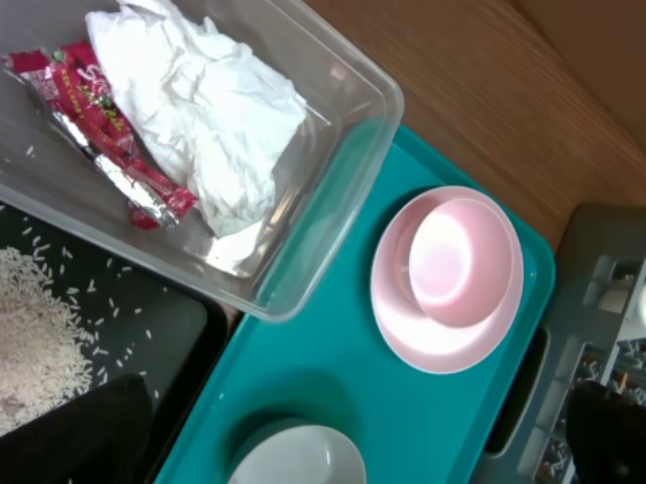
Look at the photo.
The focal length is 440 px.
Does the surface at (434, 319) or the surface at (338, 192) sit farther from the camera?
Probably the surface at (434, 319).

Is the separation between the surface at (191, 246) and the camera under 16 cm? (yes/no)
No

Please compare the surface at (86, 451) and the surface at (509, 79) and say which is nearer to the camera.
The surface at (86, 451) is nearer.

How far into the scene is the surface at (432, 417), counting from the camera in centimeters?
Maybe 44.9 cm.

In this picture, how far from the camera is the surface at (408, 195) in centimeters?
Estimated at 42.6 cm.

